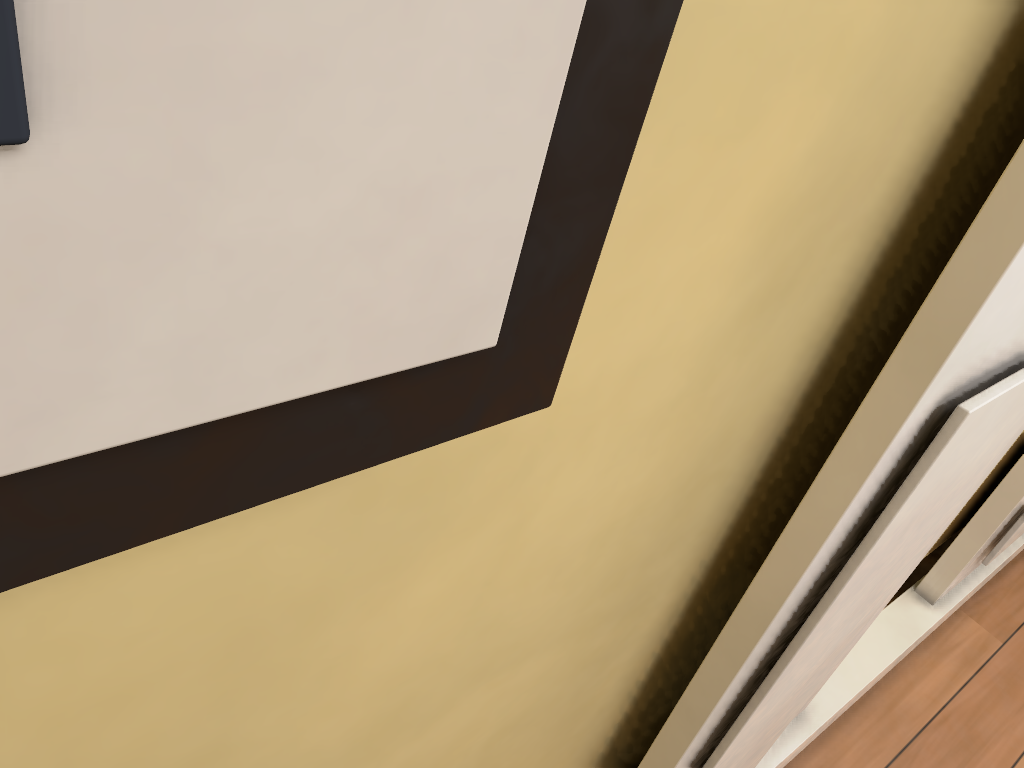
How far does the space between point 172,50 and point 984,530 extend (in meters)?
1.97

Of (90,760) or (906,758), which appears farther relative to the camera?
(906,758)

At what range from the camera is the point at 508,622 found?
0.68 metres

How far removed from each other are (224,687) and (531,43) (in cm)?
41.2

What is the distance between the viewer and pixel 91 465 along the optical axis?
0.21 metres

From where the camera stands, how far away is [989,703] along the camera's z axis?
1.83 meters

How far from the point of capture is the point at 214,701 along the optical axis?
1.562 feet

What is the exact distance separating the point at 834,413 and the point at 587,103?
0.74 meters

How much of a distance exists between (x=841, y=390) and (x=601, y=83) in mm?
708

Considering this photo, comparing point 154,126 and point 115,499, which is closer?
point 154,126

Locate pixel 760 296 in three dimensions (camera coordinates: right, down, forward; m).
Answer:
(0.184, -0.065, 0.607)

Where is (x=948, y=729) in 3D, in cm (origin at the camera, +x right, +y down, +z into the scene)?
(93.0, 73.6, 175.1)

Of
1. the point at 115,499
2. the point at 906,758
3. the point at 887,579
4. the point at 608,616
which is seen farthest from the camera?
the point at 906,758

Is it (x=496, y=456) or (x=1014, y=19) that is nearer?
(x=496, y=456)

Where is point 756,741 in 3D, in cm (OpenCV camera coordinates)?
(34.6, 50.5, 116.2)

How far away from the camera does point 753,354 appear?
2.177 feet

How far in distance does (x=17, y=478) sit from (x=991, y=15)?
2.124ft

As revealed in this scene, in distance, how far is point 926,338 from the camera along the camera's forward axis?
2.172ft

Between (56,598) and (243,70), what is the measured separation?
28.3cm

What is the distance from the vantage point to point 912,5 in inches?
19.59

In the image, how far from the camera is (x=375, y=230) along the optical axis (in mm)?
208

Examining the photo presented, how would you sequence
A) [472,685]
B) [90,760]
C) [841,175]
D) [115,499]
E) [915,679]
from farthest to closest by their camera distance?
1. [915,679]
2. [472,685]
3. [841,175]
4. [90,760]
5. [115,499]

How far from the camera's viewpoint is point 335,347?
0.22 metres
